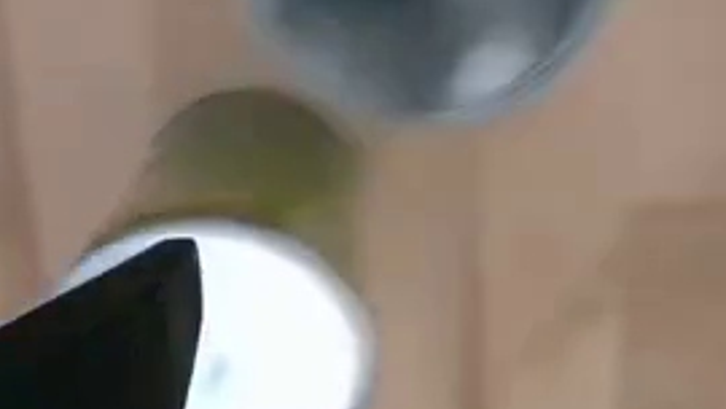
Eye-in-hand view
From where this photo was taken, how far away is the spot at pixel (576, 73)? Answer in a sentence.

From the look of it, the spot at pixel (576, 73) is 25.3 cm from the camera.

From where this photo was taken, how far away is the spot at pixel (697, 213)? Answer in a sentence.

From the look of it, the spot at pixel (697, 213) is 27.0 cm from the camera.

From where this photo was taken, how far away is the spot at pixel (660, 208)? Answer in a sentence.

From the look of it, the spot at pixel (660, 208) is 26.9 cm from the camera.

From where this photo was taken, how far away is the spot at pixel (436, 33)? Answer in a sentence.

From the look of it, the spot at pixel (436, 33) is 15.1 cm from the camera.

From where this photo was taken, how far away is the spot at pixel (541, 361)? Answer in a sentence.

From the look of it, the spot at pixel (541, 361) is 29.0 cm from the camera.

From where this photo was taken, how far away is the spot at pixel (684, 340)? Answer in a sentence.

From the look of it, the spot at pixel (684, 340) is 28.8 cm from the camera.

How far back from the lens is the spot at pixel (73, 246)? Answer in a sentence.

The distance between the lens and the spot at pixel (73, 246) is 27.3 cm.

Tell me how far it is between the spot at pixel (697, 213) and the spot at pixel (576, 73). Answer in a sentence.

Measured in 3D, the distance from the spot at pixel (697, 213) to the spot at pixel (576, 73) is 6.2 cm.

